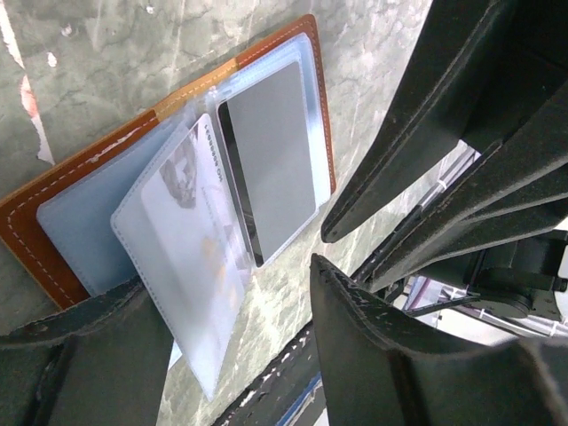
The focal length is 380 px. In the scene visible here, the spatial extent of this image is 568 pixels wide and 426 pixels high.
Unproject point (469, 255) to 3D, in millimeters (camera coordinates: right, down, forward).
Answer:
(194, 44, 413)

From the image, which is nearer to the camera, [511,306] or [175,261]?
[175,261]

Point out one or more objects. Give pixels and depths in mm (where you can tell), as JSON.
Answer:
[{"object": "white card", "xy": [192, 204], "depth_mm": 132}, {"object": "grey striped card", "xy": [276, 151], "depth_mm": 179}, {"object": "clear sleeve", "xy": [207, 355]}, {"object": "card holder", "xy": [19, 223], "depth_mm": 97}]

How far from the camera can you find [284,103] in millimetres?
175

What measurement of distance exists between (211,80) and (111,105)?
0.133ft

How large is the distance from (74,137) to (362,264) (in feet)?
0.908

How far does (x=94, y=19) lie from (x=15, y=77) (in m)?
0.028

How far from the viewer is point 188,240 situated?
0.426ft

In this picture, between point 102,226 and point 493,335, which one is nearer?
point 102,226

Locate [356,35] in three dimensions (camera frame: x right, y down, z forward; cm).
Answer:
(4.3, -10.6, 23.1)

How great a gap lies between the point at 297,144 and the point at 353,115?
0.265ft

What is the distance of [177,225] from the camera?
122 millimetres

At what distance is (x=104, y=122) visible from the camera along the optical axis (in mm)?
115

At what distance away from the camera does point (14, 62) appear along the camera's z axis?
9.2 centimetres

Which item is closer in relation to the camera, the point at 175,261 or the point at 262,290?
the point at 175,261

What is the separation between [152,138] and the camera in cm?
12.1

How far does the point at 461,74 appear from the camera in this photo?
0.394ft

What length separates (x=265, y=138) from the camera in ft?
0.556
